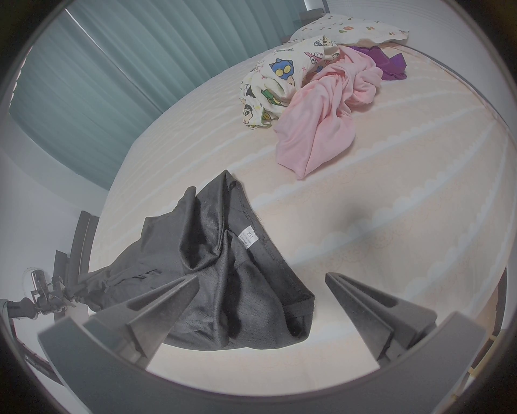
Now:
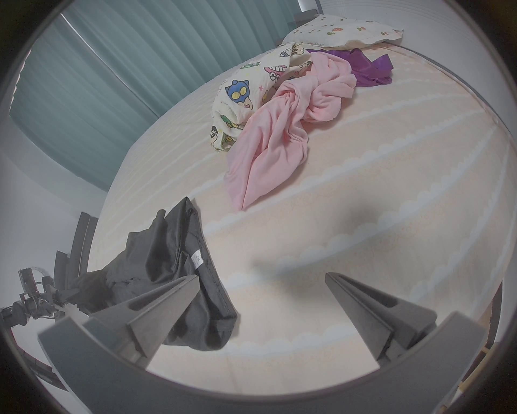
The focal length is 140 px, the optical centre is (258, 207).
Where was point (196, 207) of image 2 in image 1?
[239, 180]
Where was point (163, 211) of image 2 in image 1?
[194, 188]
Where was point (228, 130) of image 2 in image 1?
[269, 106]
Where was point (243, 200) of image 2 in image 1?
[305, 166]
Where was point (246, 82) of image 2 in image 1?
[290, 61]
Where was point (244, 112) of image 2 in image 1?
[290, 88]
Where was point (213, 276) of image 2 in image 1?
[273, 254]
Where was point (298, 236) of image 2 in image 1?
[366, 200]
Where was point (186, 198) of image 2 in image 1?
[225, 171]
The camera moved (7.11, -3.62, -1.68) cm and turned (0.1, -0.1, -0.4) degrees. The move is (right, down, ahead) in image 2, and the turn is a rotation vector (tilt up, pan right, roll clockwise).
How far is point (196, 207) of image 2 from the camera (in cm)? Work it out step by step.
In image 1: (239, 180)
Lens distortion: small
Without the rotation = (239, 180) rotated by (-0.1, 0.1, 0.4) degrees = (239, 180)
Disparity in x = 239 - 196 = 43 px
Pixels from centre = 239 - 258 = -19 px
Depth = (focal length * move right - pixels from centre * move ahead) / disparity = (140 * 7.11 - (-19) * (-1.68)) / 43 = (995.4 - 31.92) / 43 = 963.48 / 43 = 22.4 cm
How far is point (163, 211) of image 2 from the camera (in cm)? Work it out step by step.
In image 1: (194, 188)
Lens distortion: too large to triangulate
Depth ≈ 22.0 cm
